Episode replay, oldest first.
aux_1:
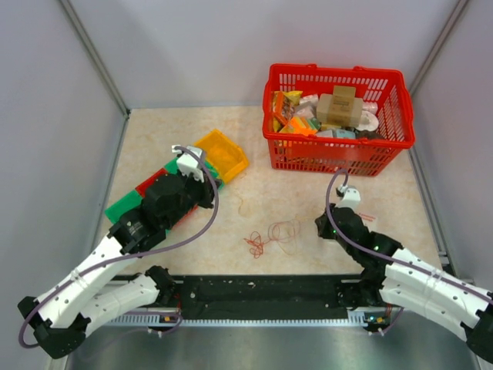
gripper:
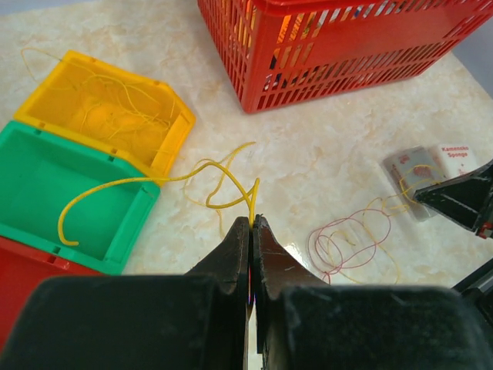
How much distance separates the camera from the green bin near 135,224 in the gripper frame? approx. 0.363 m
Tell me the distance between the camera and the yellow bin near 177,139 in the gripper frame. approx. 0.418 m
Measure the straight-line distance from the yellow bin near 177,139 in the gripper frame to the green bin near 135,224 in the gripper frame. approx. 0.130 m
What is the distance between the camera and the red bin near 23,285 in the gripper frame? approx. 0.348 m
